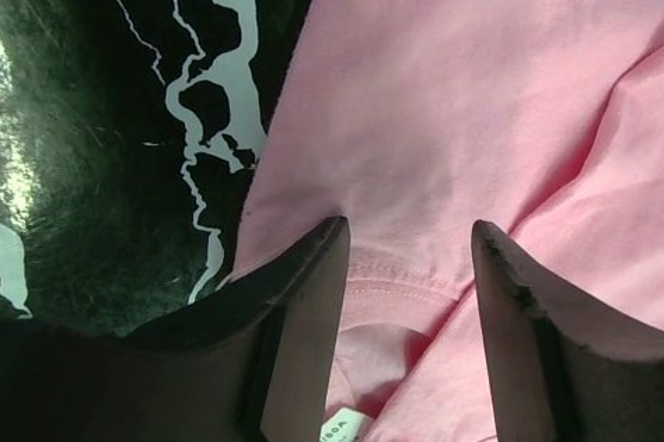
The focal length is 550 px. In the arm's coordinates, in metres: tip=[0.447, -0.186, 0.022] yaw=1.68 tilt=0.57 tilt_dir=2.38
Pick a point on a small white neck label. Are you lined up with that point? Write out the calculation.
Small white neck label: pixel (338, 438)
Where the gripper would land: (393, 217)
Error right in the picture ≈ -0.022 m
Error up in the picture ≈ -0.085 m
Picture right, in the arm's axes = (cos(yaw), sin(yaw)) = (cos(1.68), sin(1.68)) = (-0.109, 0.994)
Picture up, in the arm's axes = (-sin(yaw), cos(yaw)) = (-0.994, -0.109)
Move = error right · picture right + error up · picture up = -0.022 · (-0.109, 0.994) + (-0.085) · (-0.994, -0.109) = (0.087, -0.013) m
New position = tip + move = (0.447, -0.186) + (0.087, -0.013) = (0.534, -0.199) m
Distance to move = √(0.087² + (-0.013)²) = 0.088 m
Lined up (within 0.02 m)? 0.088 ≥ 0.02, so no
